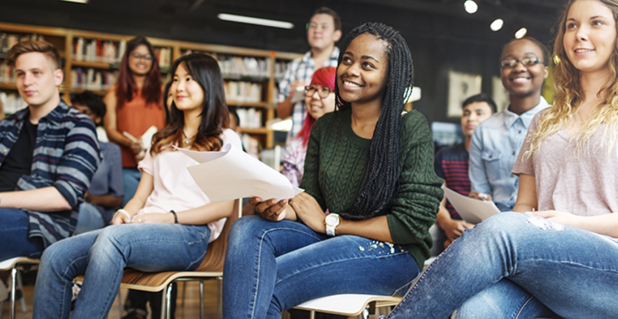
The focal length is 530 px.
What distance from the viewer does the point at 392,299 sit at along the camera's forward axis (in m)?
1.53

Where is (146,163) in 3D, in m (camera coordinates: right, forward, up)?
(-0.68, 2.21, -0.02)

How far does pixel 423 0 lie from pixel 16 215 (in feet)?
18.9

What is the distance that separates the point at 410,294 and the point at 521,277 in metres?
0.27

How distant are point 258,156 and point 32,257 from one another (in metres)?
4.51

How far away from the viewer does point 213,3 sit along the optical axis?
7.21 m

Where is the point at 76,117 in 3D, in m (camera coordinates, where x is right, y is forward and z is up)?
(-1.05, 2.38, 0.19)

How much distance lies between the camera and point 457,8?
650cm

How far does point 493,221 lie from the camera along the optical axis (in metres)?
1.28

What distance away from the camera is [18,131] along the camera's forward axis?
2.42 m

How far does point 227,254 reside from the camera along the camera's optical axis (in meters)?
1.46

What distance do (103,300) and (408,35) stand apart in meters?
5.41

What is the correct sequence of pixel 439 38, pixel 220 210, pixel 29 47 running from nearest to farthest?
1. pixel 220 210
2. pixel 29 47
3. pixel 439 38

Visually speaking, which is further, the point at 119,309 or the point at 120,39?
the point at 120,39

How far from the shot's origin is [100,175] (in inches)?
105

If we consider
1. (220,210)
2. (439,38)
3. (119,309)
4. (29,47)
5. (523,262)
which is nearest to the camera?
(523,262)

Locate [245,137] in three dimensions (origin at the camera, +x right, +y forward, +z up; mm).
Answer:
(-837, 6926, 291)

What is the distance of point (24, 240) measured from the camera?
2090 mm

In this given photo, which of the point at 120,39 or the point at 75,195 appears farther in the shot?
the point at 120,39

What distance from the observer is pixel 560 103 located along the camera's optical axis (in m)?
1.62

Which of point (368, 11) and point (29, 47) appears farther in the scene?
point (368, 11)

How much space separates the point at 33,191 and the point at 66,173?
14 centimetres

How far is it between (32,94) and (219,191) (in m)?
1.45
